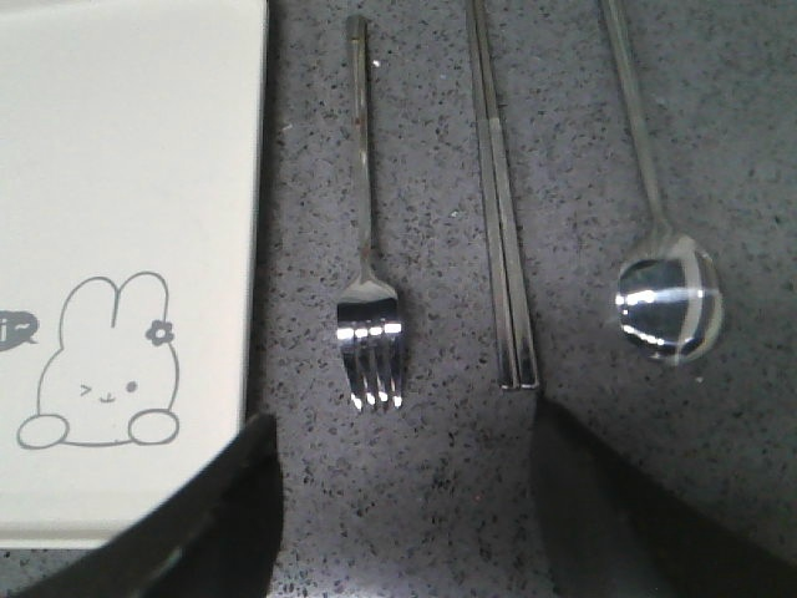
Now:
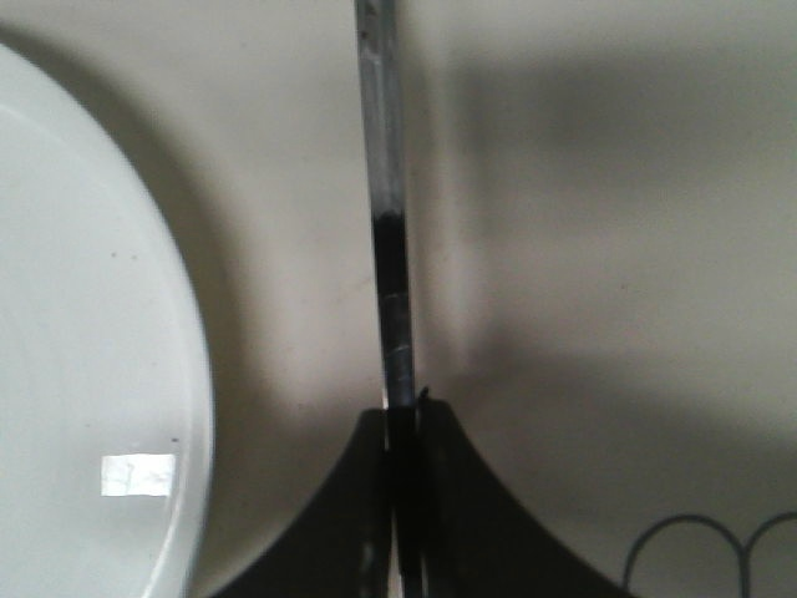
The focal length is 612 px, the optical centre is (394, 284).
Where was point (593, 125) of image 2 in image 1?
[88, 113]
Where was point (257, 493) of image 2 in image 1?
out of view
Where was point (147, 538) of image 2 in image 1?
out of view
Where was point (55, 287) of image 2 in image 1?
out of view
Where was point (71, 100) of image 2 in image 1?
out of view
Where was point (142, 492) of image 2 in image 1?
out of view
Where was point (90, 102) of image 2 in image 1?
out of view
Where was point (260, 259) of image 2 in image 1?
out of view
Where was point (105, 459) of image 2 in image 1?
out of view
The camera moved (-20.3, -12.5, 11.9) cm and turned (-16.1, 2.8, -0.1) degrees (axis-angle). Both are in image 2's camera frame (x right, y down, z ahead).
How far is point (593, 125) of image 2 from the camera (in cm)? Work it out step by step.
In image 1: (88, 113)
Lens distortion: small
Without the rotation = (88, 113) rotated by (16.1, -2.8, 0.1) degrees = (5, -103)
Disparity in x = 5 - 593 = -588 px
Pixels from centre = 5 - 394 = -389 px
Depth = (focal length * move right - pixels from centre * move ahead) / disparity = (612 * (-20.3) - (-389) * 11.9) / (-588) = (-12423.6 - (-4629.1)) / (-588) = -7794.5 / (-588) = 13.3 cm
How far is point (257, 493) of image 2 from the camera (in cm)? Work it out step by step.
In image 1: out of view, so can't triangulate
Depth ≈ 13.7 cm
